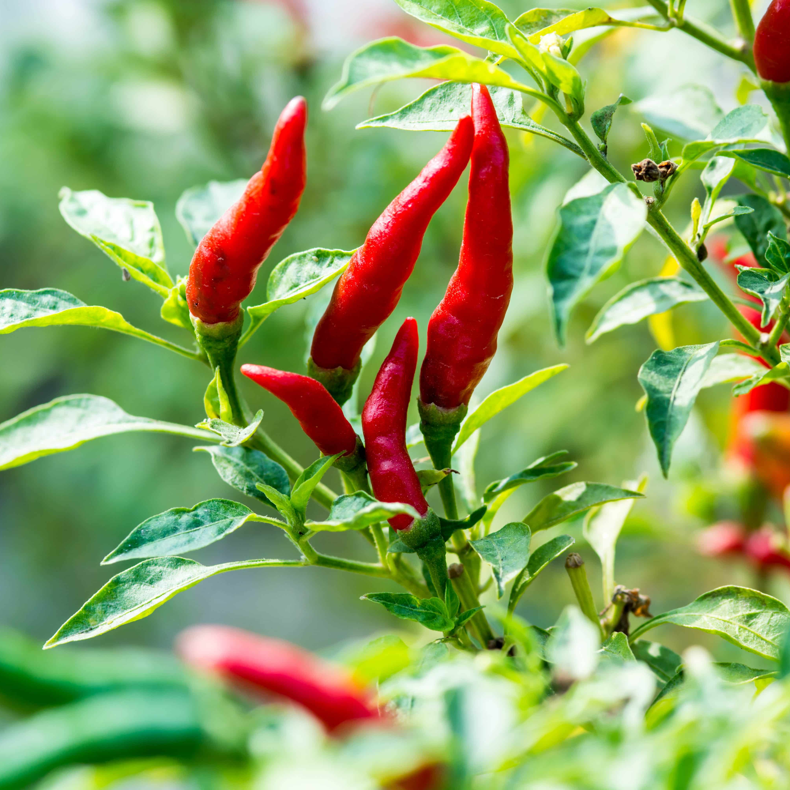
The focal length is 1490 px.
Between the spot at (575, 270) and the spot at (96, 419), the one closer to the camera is the spot at (575, 270).
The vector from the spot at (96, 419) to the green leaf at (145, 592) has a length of 3 centimetres.
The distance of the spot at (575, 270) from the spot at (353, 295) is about 6 centimetres.
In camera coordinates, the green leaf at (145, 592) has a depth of 24 centimetres.
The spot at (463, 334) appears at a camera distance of 25 centimetres.
